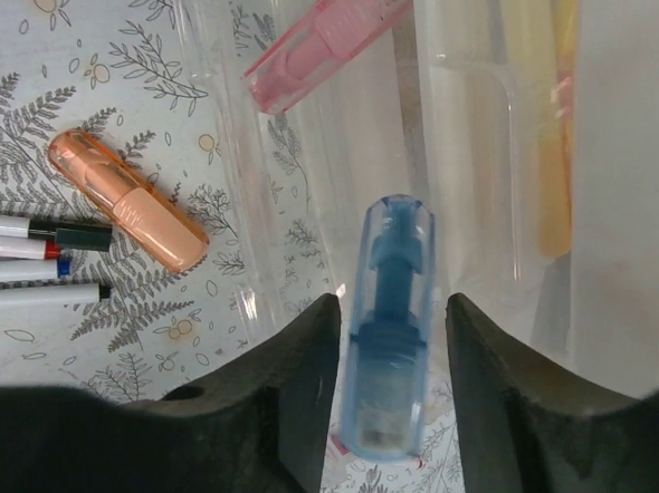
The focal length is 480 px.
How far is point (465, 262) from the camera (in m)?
0.19
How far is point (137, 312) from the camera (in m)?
0.26
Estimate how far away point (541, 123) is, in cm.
14.5
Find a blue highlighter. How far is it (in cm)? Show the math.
Position in the image: (391, 305)
Opposite edges: (379, 460), (399, 194)
Size in pixels = sqrt((399 - 379)^2 + (460 - 194)^2) = 267 px
Real size ≈ 7.7 cm
Distance = focal length * real size / size in pixels = 480 * 7.7 / 267 = 13.8 cm
